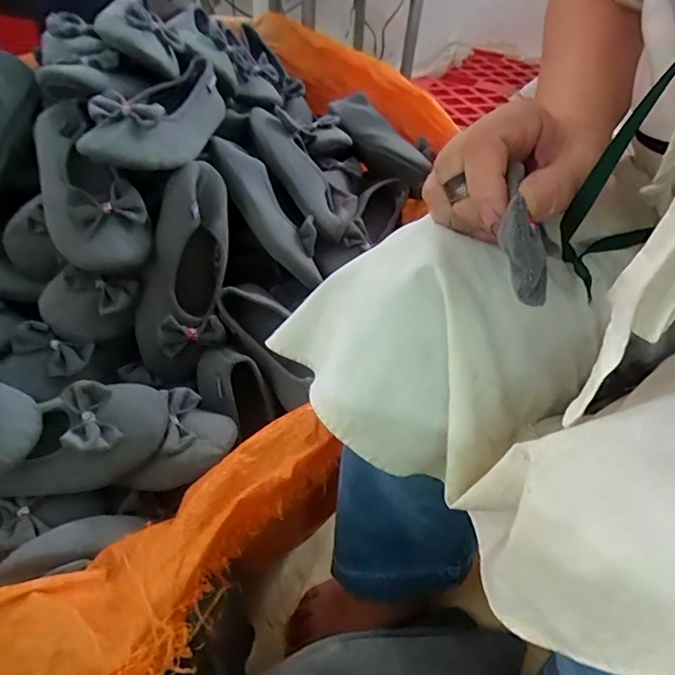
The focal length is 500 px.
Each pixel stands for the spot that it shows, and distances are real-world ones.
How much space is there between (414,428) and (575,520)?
95mm

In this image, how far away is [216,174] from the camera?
59.4 centimetres

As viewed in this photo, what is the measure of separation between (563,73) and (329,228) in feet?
1.126

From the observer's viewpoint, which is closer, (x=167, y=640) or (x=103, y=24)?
(x=167, y=640)

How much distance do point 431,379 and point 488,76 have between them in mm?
1776

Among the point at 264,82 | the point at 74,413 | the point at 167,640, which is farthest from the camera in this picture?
the point at 264,82

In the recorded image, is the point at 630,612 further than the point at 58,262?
No

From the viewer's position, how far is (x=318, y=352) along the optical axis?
0.327 meters

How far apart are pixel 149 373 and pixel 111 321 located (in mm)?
76

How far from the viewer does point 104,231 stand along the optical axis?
526 millimetres

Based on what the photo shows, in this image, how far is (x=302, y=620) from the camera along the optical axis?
55.0 centimetres

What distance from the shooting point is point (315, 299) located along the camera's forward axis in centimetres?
33.2

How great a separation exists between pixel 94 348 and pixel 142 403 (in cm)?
10.1

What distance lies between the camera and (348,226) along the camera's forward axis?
662 millimetres

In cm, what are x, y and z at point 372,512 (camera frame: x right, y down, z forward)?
(2.8, 14.1, 40.2)

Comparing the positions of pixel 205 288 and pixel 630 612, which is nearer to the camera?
pixel 630 612

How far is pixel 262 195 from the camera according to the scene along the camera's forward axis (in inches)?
24.70

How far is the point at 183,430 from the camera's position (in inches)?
20.43

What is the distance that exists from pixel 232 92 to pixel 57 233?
0.362 m

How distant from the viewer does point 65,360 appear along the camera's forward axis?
1.759 ft

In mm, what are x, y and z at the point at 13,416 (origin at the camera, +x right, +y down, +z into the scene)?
(-301, 74, 464)

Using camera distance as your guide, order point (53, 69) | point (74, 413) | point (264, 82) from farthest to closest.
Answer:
point (264, 82), point (53, 69), point (74, 413)

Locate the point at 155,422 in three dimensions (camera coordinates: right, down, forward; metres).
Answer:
(-0.183, 0.085, 0.502)
